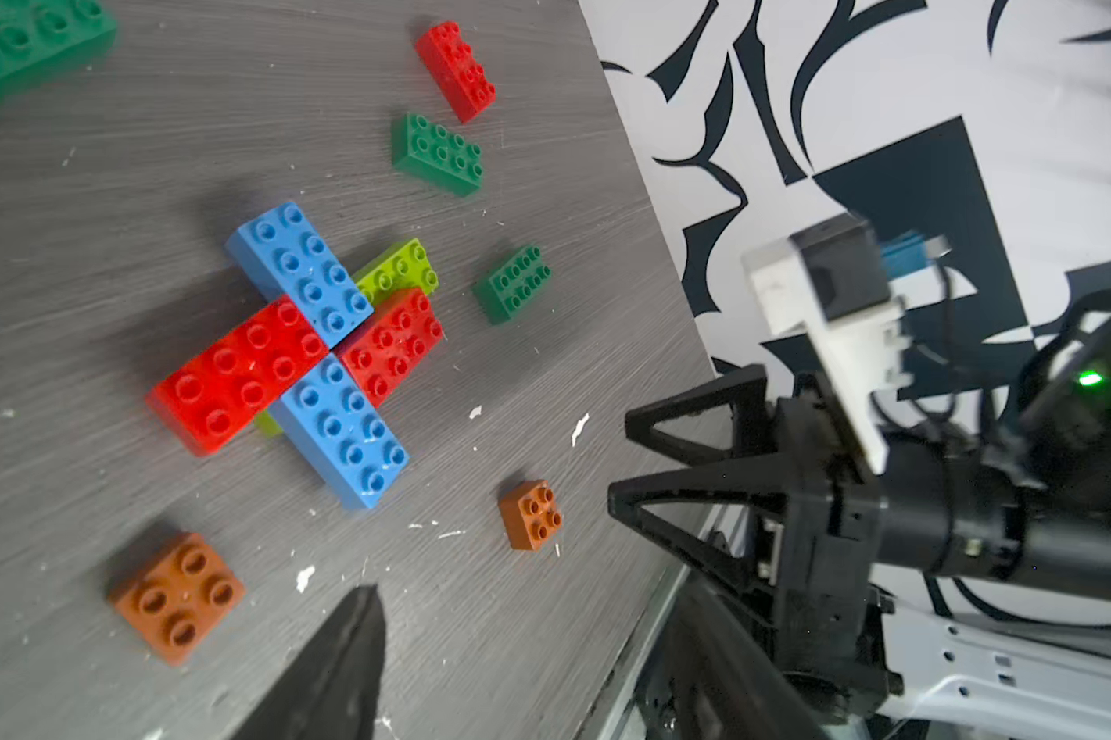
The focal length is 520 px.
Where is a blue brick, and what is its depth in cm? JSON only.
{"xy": [324, 412], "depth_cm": 23.8}
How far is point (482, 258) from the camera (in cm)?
39.8
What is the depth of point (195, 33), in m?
0.276
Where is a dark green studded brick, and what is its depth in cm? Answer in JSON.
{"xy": [6, 28], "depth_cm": 19.7}
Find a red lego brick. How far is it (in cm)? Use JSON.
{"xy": [225, 386], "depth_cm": 21.0}
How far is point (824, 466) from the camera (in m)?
0.199
